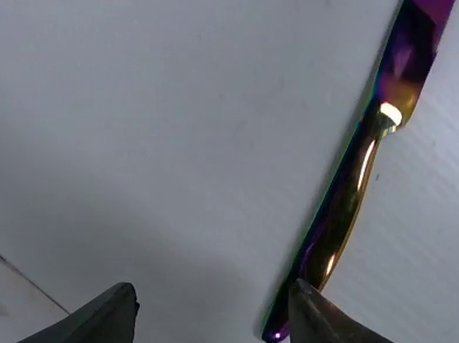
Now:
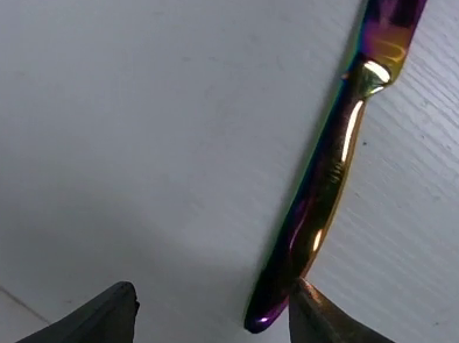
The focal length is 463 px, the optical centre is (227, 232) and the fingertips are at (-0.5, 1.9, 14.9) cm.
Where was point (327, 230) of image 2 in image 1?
[340, 255]
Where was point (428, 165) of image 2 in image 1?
[435, 200]
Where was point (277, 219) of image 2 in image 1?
[295, 241]
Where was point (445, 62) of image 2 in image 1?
[452, 108]
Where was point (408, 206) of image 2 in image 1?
[415, 235]
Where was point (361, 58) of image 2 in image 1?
[376, 103]
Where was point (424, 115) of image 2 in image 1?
[432, 155]
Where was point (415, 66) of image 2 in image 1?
[425, 111]
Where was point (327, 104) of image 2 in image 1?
[344, 140]
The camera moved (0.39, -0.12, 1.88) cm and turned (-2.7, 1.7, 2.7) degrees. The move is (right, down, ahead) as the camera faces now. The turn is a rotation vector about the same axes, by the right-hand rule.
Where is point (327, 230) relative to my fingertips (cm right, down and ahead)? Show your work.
Match in image 1: (340, 255)
Lens distortion: small
With the camera's turn undone = (340, 255) rotated by (2.7, -1.7, -2.7) degrees = (326, 228)
Disparity in y = 228 - 230 = -2 px, too small to triangulate
Estimated depth ≈ 16.6 cm
Right of the camera = (x - centre x) · depth / focal length = (327 - 227) · 16.6 / 463 = 3.6 cm
Down from the camera = (y - centre y) · depth / focal length = (230 - 232) · 16.6 / 463 = -0.1 cm
From the fingertips = (right, down, depth) - fingertips = (3.6, -0.1, 16.6) - (-0.5, 1.9, 14.9) = (4.1, -2.0, 1.7) cm
Between the fingers? no
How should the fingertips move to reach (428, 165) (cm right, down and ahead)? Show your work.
Match in image 1: (435, 200)
Lens distortion: small, but there's too little parallax to triangulate reliably
Estimated depth ≈ 16.3 cm
Right of the camera = (x - centre x) · depth / focal length = (428 - 227) · 16.3 / 463 = 7.1 cm
Down from the camera = (y - centre y) · depth / focal length = (165 - 232) · 16.3 / 463 = -2.4 cm
From the fingertips = (right, down, depth) - fingertips = (7.1, -2.4, 16.3) - (-0.5, 1.9, 14.9) = (7.6, -4.3, 1.4) cm
Between the fingers? no
